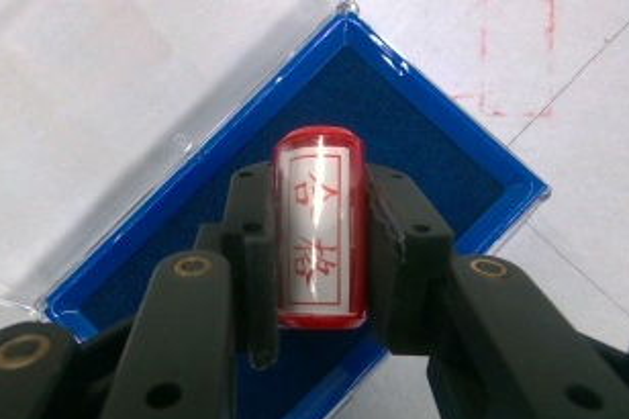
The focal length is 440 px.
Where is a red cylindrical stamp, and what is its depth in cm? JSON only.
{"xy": [319, 176], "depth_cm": 10.3}
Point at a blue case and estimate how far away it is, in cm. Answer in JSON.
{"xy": [348, 86], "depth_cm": 13.7}
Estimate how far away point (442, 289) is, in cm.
8.3
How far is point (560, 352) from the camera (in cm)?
6.0
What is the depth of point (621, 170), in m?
0.144
